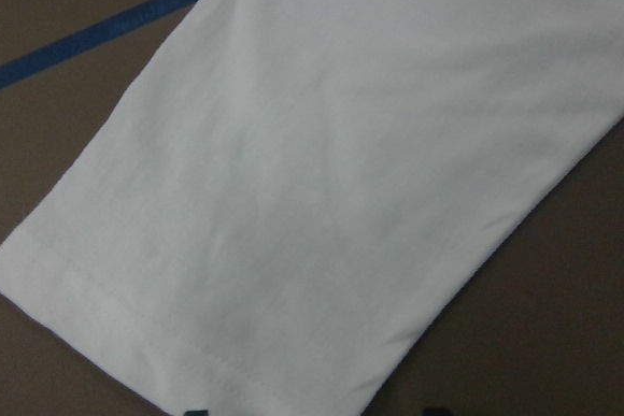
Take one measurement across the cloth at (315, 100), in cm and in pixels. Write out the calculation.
Actual span ~ 14.3 cm
Edge pixels: (195, 6), (498, 244)
Span in pixels = sqrt((498 - 195)**2 + (244 - 6)**2) = 385 px
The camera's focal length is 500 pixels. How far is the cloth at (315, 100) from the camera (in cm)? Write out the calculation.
Distance from the camera = focal length * actual span / span in pixels = 500 * 14.3 / 385 = 18.6 cm
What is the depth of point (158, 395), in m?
0.162
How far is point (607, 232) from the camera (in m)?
0.164
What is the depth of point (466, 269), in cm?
16.5
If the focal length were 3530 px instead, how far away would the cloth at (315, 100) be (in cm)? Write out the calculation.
Distance from the camera = focal length * actual span / span in pixels = 3530 * 14.3 / 385 = 131.1 cm
